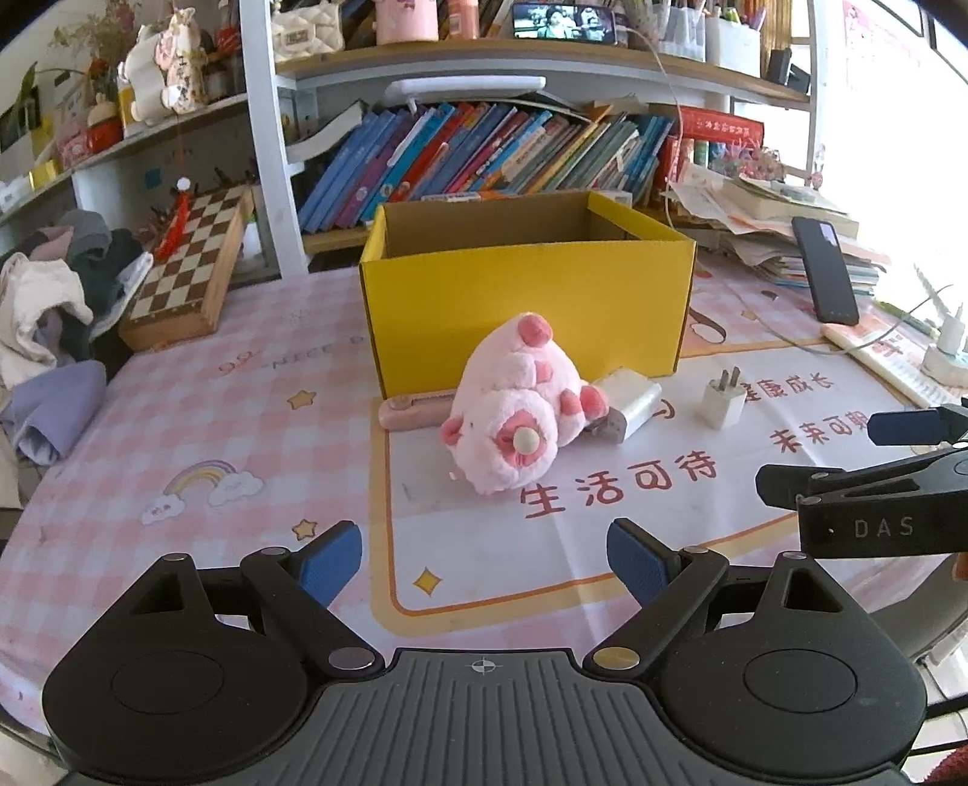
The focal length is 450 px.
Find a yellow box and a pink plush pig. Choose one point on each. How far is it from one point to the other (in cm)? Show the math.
Yellow box: pixel (445, 271), depth ≈ 27.1 cm
Pink plush pig: pixel (522, 402), depth ≈ 23.7 cm
Difference in the image plane ≈ 9.4 cm
Depth difference = 27.1 − 23.7 = 3.4 cm
Straight-line distance = √(difference in the image plane² + depth difference²) = √(9.4² + 3.4²) = 10.0 cm
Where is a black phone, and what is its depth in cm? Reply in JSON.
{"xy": [835, 304], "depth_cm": 43.6}
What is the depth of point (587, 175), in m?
0.660
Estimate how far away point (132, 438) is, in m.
0.321
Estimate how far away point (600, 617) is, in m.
0.197
